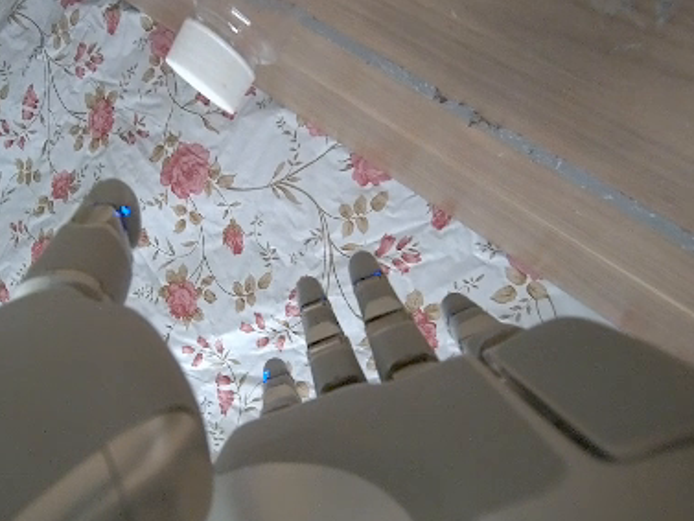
Need depth of point 615,30 from the camera. (in m) Answer in JSON.
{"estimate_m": 0.162}
how far away is the white cap at 210,59 from the camera in this shot
(in m) Answer in JSON.
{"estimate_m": 0.167}
Where along the depth axis is point 330,46, counting from the camera in m? Answer in JSON.
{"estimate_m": 0.305}
what depth is point 219,264 at
(in m) Answer in JSON.
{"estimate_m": 0.582}
Point 567,118 closer than 0.43 meters to the lens? Answer in JSON.
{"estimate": true}
I need to know: is point 46,133 over 0.4 meters from the camera? Answer in JSON.
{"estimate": true}
Depth of point 232,131 from the viewer in m? Answer in JSON.
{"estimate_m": 0.582}
Distance of the white cap at 210,59 relative to point 492,118 in m? Answer in JSON.
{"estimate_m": 0.165}
